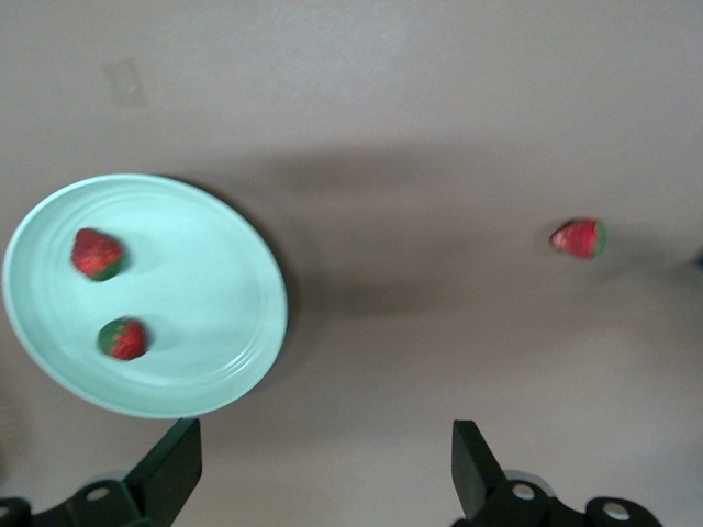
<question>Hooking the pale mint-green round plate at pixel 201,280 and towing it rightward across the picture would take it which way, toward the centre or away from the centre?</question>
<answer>Toward the centre.</answer>
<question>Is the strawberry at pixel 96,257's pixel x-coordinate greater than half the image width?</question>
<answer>No.</answer>
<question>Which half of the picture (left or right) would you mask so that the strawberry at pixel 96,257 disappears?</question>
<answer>Left.</answer>
